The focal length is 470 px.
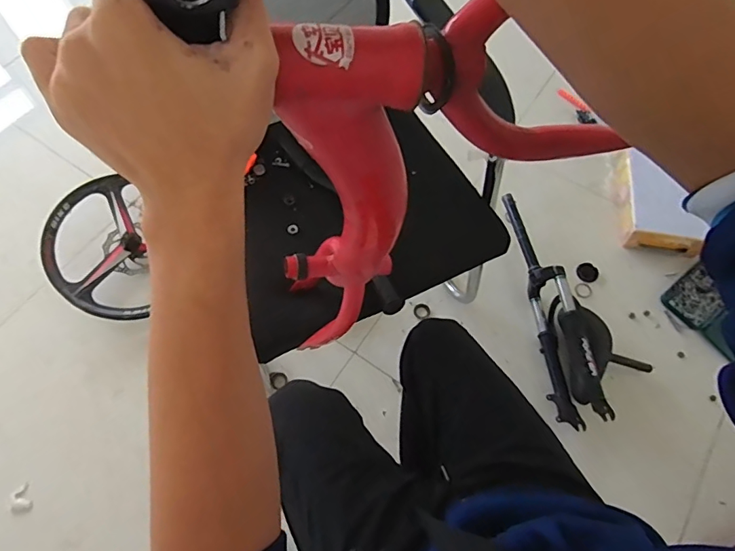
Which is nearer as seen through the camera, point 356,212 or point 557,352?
point 356,212

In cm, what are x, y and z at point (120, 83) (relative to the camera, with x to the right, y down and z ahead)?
(-10.8, -8.3, 20.3)

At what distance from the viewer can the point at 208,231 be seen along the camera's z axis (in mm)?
233

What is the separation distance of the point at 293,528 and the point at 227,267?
1.693ft

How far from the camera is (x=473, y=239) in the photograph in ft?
2.785

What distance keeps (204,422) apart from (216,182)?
4.79 inches

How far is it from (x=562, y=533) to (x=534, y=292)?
807 millimetres

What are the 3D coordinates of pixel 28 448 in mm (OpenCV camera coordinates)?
(-780, 398, 1067)

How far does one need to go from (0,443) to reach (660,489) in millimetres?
1459

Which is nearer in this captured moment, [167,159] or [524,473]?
[167,159]

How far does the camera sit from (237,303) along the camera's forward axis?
24.5 centimetres

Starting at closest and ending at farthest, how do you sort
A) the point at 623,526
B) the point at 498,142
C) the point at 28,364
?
the point at 498,142 < the point at 623,526 < the point at 28,364

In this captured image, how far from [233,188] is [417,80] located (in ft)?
0.385

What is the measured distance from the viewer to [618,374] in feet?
3.737

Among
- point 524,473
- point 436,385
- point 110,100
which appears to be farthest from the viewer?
point 436,385

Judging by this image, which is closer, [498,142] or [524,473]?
[498,142]

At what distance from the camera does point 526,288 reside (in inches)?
48.80

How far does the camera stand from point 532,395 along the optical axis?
1.118m

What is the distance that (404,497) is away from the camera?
0.607m

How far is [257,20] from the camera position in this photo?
8.60 inches

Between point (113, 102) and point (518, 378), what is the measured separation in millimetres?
1095

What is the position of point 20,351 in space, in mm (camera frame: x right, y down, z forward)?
(-854, 187, 1140)

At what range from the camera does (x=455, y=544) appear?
1.552 feet
